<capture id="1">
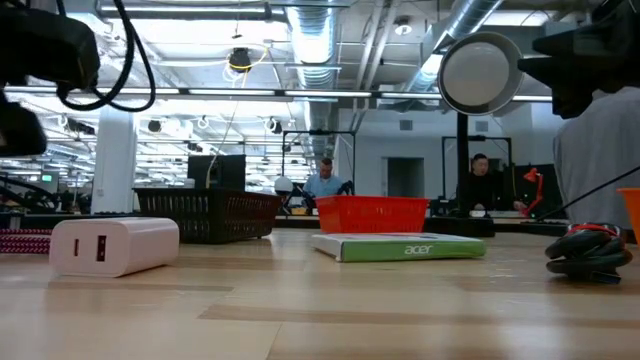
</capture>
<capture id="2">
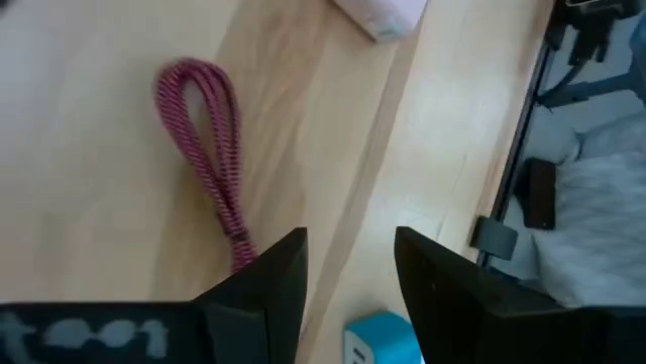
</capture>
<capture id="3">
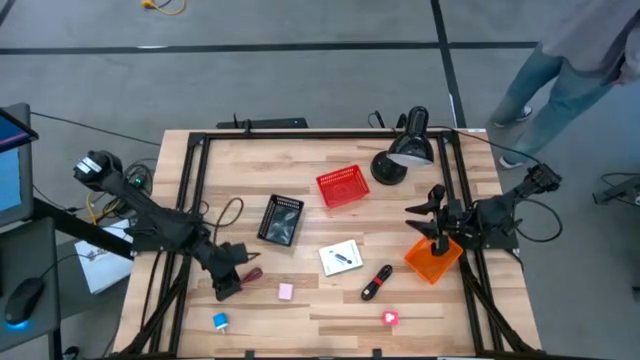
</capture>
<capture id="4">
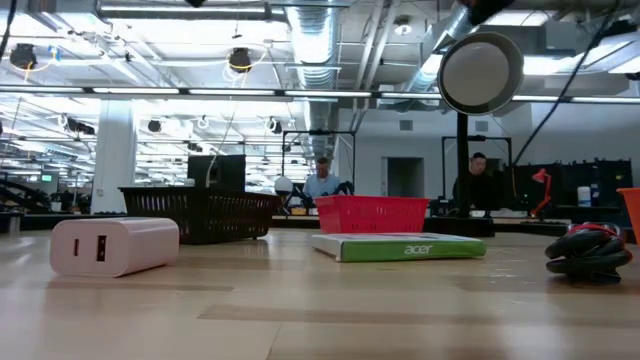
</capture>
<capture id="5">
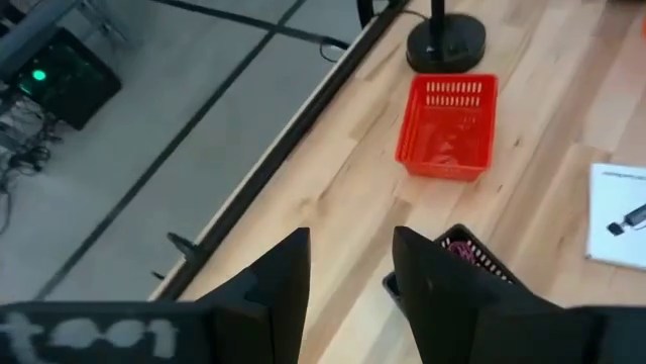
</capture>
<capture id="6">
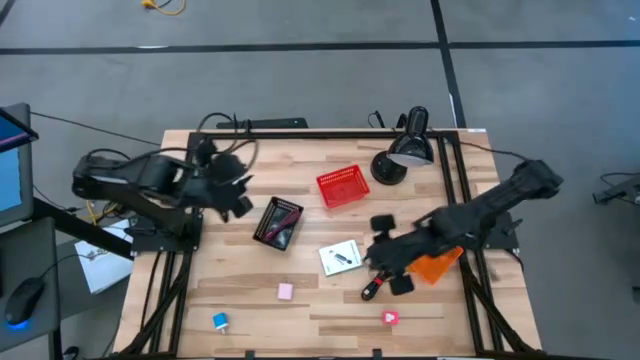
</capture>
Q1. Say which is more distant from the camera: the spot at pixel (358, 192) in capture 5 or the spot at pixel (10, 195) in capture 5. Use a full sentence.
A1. When the spot at pixel (358, 192) in capture 5 and the spot at pixel (10, 195) in capture 5 are compared by camera distance, the farther is the spot at pixel (10, 195) in capture 5.

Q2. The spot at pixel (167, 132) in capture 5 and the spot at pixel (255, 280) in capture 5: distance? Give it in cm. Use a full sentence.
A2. Between the spot at pixel (167, 132) in capture 5 and the spot at pixel (255, 280) in capture 5, the distance is 220.6cm.

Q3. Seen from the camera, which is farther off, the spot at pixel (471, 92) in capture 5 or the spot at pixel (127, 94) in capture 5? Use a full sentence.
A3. Seen from the camera, of the spot at pixel (471, 92) in capture 5 and the spot at pixel (127, 94) in capture 5 the further one is the spot at pixel (127, 94) in capture 5.

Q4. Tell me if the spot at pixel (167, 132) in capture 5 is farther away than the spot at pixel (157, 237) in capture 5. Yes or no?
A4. yes

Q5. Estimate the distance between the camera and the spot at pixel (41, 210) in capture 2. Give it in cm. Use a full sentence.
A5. Along the camera's viewing axis, the spot at pixel (41, 210) in capture 2 is 11.7cm out.

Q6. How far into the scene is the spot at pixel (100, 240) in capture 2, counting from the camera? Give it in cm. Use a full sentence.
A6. The camera is separated from the spot at pixel (100, 240) in capture 2 by 12.8cm.

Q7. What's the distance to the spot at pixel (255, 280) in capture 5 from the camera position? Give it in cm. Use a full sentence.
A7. The spot at pixel (255, 280) in capture 5 sits 6.8cm from the camera.

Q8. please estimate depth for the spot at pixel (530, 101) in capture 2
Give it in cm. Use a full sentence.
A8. The distance between the camera and the spot at pixel (530, 101) in capture 2 comes out to 27.8cm.

